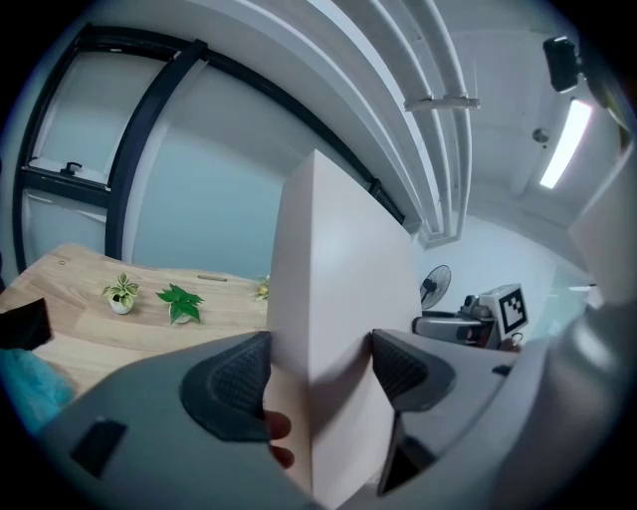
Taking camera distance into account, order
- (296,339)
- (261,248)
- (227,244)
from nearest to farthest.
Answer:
(296,339), (227,244), (261,248)

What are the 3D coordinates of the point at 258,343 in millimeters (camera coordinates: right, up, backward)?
(-32, -45, -68)

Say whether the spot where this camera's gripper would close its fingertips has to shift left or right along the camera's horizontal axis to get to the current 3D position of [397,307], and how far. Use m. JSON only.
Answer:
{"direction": "right", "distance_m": 0.061}

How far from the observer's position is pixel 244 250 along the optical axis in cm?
93.7

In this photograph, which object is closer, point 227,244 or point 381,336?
point 381,336

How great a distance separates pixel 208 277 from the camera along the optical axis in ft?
1.722

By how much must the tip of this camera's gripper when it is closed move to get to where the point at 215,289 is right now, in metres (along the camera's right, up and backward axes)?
(-0.397, -0.071, -0.373)

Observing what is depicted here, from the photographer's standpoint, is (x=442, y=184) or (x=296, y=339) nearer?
(x=296, y=339)

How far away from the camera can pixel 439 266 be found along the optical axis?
1.995 meters

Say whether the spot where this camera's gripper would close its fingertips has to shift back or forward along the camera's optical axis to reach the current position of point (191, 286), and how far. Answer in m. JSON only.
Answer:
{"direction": "forward", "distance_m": 0.315}

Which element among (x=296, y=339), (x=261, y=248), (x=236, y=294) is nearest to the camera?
(x=296, y=339)

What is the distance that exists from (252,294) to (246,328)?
0.647 ft

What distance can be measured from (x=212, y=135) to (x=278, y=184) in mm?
487

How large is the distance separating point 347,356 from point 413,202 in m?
1.763

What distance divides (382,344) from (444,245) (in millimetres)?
3007

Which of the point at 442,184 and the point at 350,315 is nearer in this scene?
the point at 350,315

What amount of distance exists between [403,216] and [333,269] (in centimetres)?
220.1

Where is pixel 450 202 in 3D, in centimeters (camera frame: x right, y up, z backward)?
(145.5, 59.7, -131.5)

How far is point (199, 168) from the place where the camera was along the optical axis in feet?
1.985

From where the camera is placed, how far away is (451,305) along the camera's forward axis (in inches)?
75.97

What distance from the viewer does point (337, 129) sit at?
0.843m

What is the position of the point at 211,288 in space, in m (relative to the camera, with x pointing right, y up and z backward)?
(-0.402, -0.120, -0.475)

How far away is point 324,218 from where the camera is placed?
91 millimetres

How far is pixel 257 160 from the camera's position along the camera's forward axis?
2.532 feet

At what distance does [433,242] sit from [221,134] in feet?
10.280

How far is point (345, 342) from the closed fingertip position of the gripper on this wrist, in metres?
0.036

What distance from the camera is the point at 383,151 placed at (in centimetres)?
87.2
